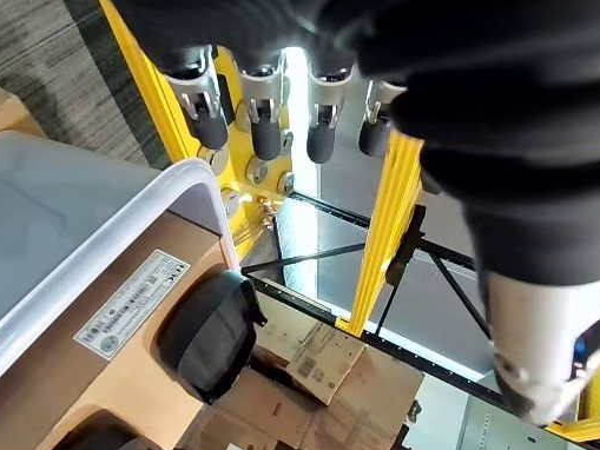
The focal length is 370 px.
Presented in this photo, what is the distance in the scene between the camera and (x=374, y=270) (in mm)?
735

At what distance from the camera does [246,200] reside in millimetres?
1148

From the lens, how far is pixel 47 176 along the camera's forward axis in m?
0.469

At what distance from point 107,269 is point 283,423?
1.873 m

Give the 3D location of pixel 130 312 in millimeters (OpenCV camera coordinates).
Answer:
(-180, 93, 384)

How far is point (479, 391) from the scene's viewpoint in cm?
107.3

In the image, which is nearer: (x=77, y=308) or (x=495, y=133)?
(x=495, y=133)

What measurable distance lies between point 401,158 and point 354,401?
1.478 metres

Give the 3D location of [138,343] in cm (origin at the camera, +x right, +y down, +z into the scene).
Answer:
(-17.1, 12.6, 38.3)

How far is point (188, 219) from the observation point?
463 millimetres

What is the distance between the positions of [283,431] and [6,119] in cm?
193.3

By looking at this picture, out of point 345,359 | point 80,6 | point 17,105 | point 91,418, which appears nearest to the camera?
point 91,418

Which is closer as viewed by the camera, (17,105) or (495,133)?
(495,133)

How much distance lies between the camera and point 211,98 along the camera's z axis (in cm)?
14.6

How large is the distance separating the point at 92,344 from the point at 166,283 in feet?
0.297

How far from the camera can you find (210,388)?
53.8 centimetres

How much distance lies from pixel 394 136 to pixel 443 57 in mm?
430

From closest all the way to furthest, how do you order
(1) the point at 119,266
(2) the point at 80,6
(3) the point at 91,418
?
(3) the point at 91,418 < (1) the point at 119,266 < (2) the point at 80,6

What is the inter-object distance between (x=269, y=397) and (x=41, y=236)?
6.164 feet

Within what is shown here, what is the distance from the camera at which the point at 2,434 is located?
1.013 feet

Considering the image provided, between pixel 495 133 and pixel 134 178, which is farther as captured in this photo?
pixel 134 178

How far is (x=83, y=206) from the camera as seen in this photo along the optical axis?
427 millimetres

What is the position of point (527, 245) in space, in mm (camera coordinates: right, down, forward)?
(48, 4, 77)
